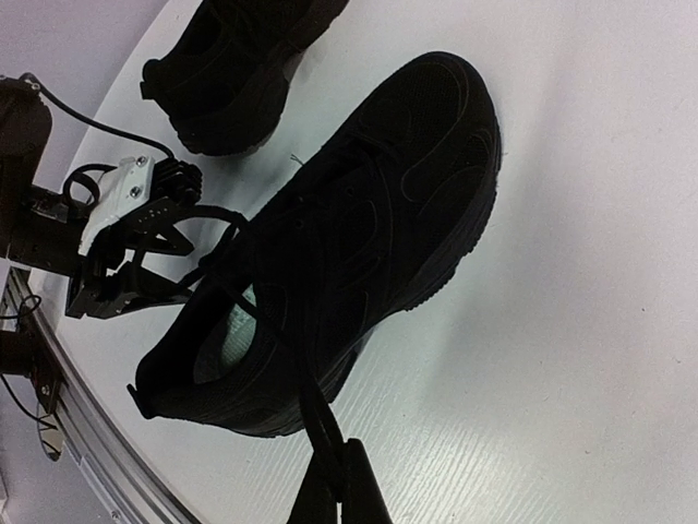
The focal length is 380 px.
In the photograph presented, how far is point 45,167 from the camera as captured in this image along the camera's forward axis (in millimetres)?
481

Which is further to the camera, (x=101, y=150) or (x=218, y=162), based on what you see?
(x=101, y=150)

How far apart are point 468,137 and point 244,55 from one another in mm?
188

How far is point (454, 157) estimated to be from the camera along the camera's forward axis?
18.7cm

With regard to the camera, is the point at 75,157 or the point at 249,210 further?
the point at 75,157

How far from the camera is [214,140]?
0.285m

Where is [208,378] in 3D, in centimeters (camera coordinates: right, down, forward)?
(-7.2, 6.3, 19.0)

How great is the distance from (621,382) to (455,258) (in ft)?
0.421

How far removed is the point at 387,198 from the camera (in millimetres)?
180

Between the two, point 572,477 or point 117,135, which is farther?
point 117,135

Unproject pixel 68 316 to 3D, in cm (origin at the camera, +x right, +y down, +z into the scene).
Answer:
(-20.7, 4.0, 23.1)

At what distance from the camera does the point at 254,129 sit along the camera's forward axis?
0.975ft

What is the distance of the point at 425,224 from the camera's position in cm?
18.9

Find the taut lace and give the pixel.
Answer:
(311,411)

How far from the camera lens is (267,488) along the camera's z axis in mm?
246

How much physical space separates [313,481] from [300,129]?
0.282m

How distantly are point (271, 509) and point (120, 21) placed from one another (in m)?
0.722

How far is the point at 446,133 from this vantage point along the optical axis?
0.604 feet
